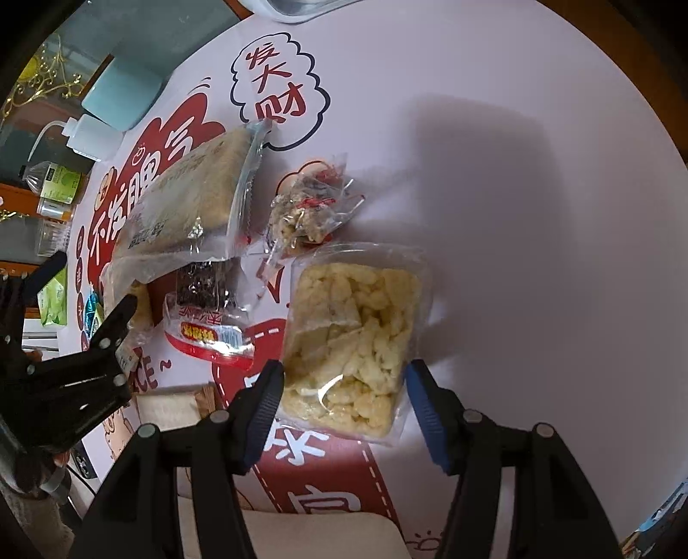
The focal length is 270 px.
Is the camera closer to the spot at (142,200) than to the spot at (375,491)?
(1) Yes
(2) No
2

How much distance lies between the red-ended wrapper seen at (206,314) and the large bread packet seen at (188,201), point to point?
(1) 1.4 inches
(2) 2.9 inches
2

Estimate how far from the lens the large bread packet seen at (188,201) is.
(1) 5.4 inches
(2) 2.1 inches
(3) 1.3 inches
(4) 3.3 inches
1

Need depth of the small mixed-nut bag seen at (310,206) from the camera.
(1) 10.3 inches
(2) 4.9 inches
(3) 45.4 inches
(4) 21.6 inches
2

